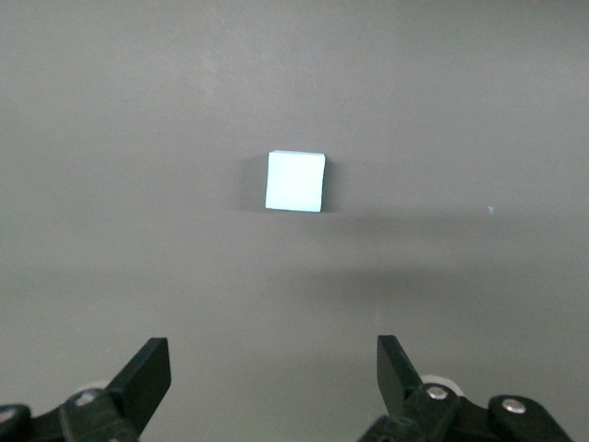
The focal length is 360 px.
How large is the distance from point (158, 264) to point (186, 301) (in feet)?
0.201

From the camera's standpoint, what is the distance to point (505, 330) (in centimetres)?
46.2

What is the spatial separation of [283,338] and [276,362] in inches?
1.53

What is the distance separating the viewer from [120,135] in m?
0.429

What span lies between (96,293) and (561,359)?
62.9cm

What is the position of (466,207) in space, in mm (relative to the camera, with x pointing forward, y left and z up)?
(426, -203, 21)

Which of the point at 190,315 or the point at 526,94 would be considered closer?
the point at 526,94

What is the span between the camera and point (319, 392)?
1.638ft

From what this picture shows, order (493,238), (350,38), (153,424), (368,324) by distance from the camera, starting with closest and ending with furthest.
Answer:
(350,38) → (493,238) → (368,324) → (153,424)

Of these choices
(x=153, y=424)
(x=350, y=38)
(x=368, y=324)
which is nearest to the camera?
(x=350, y=38)

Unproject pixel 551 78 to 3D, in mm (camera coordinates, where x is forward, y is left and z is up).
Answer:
(388, -279, 160)

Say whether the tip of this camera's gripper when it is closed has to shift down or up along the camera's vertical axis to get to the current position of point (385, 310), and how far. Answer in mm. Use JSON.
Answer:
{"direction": "down", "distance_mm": 49}

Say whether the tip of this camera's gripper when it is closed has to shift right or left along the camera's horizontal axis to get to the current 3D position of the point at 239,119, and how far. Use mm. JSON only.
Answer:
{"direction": "left", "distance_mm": 57}

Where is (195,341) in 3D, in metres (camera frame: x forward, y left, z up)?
(0.490, 0.140, -0.160)

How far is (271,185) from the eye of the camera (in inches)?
15.45

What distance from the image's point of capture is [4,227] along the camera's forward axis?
46.6 centimetres

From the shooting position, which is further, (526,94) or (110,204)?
(110,204)

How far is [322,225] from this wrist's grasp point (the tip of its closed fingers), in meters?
0.287

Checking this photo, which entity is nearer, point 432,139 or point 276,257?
point 432,139

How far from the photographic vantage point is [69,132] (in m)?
0.431

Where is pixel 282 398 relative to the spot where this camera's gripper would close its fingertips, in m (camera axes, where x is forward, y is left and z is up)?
(0.341, 0.010, -0.184)

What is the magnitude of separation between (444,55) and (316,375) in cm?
42.9

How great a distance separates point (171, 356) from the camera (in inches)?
19.62

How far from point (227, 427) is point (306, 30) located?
0.541 metres

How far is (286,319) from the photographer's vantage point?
1.556 feet

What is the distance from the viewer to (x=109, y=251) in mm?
466

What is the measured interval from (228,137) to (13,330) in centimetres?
41.8
